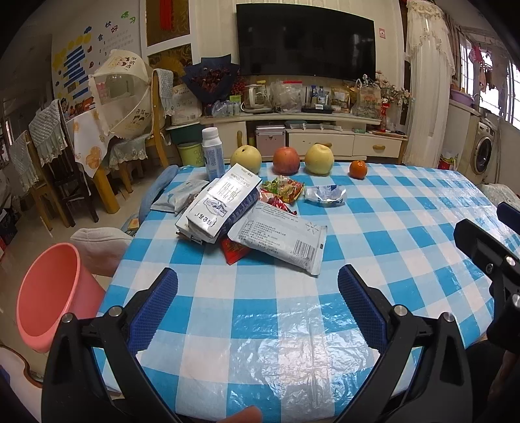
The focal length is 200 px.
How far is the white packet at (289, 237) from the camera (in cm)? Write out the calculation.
Real size ≈ 13.8 cm
Edge pixels: (242, 217), (322, 252)
Apparent size = √((322 − 242)² + (252 − 217)²) = 87 px
Distance = focal length × real size ÷ apparent size = 200 × 13.8 ÷ 87 = 31.7 cm
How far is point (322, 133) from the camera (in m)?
1.391
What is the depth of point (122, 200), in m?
1.351
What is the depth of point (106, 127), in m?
0.887
